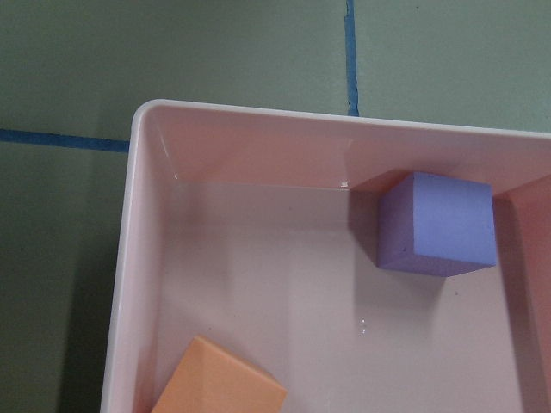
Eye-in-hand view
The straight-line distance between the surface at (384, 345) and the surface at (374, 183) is 13cm.
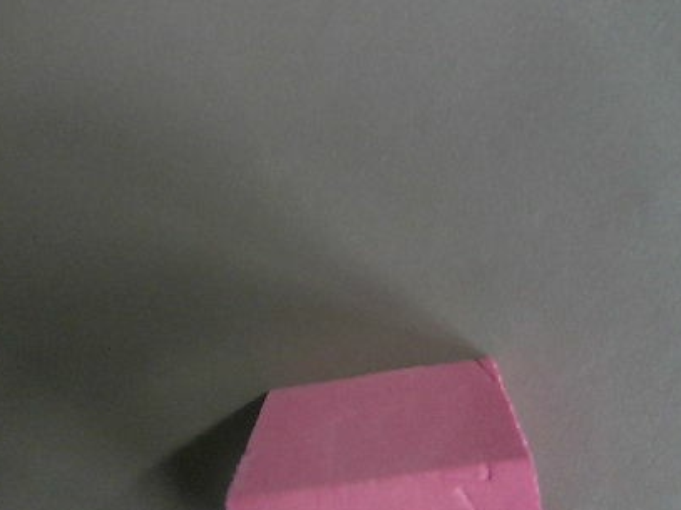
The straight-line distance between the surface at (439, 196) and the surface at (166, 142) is 7cm.
